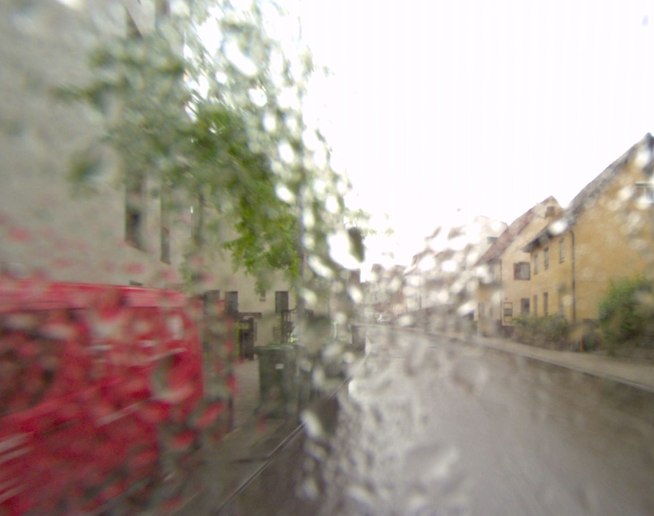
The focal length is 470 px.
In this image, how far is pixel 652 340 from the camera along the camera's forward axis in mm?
12113

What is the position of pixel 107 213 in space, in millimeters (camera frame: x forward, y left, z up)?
(12090, 4693, 898)

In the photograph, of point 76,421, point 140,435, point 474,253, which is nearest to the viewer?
point 76,421

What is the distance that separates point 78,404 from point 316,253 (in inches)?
318

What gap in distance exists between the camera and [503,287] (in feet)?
106

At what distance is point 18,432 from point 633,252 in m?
22.7

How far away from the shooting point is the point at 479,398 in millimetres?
8790

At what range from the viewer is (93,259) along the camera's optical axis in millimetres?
11214

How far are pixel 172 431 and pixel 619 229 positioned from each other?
21.5 m

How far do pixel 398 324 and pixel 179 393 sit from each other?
230ft

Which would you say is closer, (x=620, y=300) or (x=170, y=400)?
(x=170, y=400)

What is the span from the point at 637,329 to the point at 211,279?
81.3 ft

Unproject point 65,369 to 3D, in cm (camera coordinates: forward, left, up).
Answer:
(328, 157, -72)

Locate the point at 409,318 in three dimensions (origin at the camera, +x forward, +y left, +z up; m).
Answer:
(70.29, -13.18, -9.18)

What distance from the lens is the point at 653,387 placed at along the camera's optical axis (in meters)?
8.94

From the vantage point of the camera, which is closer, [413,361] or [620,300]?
[620,300]

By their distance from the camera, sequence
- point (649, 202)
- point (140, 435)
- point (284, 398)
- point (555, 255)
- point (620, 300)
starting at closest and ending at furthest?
point (140, 435) → point (284, 398) → point (620, 300) → point (649, 202) → point (555, 255)

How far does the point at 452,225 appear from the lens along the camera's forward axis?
50.0 m

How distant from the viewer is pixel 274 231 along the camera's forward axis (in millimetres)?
6551

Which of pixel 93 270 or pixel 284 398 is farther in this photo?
pixel 93 270

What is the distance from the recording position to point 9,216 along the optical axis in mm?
8423

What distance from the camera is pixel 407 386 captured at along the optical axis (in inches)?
427

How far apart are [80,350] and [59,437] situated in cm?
59
